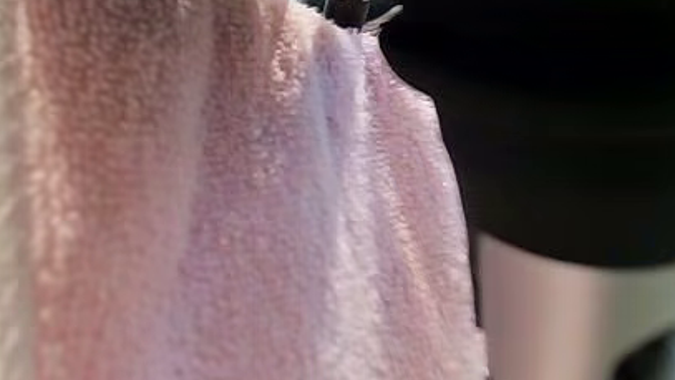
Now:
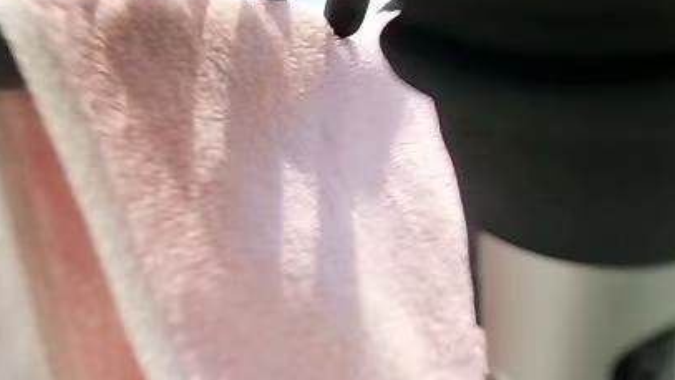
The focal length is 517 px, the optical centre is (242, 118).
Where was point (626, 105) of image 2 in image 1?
on the gripper
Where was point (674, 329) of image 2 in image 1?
on the gripper
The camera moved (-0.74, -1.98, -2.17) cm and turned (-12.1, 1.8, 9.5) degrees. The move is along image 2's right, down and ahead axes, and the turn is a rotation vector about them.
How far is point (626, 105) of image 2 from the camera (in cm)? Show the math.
Match in image 1: it moves with the camera, so can't triangulate
Depth ≈ 5.1 cm
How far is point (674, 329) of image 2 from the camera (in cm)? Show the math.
Match in image 1: it moves with the camera, so can't triangulate
Depth ≈ 7.0 cm
